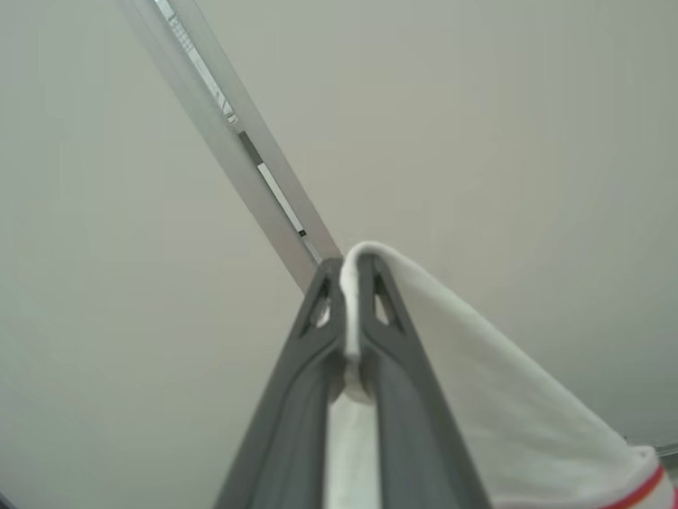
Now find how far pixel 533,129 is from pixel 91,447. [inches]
About 38 inches.

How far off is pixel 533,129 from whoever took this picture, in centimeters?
About 49 centimeters.

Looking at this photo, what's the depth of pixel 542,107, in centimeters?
About 48 centimeters.

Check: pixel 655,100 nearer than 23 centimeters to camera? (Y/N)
N.

